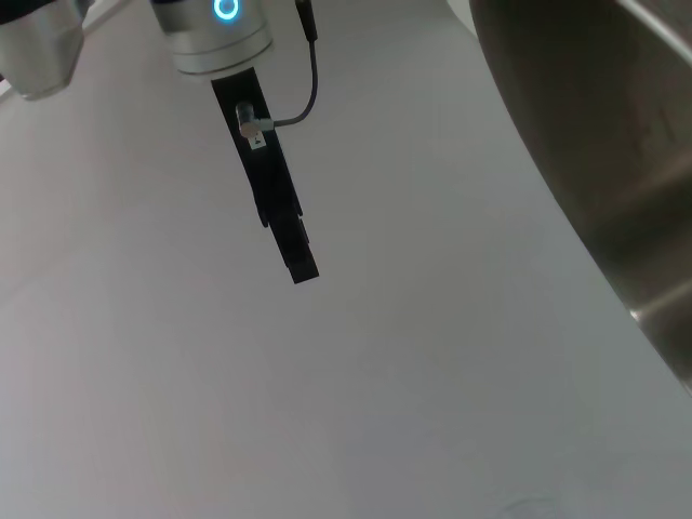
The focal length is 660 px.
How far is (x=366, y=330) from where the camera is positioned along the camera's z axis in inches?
20.27

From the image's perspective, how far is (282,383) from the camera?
1.695 ft

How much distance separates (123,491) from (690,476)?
1.352ft

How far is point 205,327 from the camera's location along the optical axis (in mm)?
546

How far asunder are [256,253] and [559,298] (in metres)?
0.244

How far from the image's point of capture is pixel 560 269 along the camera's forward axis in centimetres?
49.6

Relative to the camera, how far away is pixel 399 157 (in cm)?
55.5

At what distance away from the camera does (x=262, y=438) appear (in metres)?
0.508

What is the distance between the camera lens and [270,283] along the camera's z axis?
545mm

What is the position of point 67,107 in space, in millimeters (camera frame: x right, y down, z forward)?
(-265, -152, 651)

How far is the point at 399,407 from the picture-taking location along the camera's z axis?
49.1cm

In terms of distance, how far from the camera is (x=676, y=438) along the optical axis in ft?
1.490

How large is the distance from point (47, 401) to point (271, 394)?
19.7cm

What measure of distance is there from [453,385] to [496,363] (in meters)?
0.035

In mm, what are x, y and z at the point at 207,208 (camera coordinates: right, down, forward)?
(-116, -48, 581)

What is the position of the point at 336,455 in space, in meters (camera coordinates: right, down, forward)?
(-0.001, 0.144, 0.491)

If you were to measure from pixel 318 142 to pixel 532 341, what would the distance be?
0.808 ft

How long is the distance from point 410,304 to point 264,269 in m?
0.127
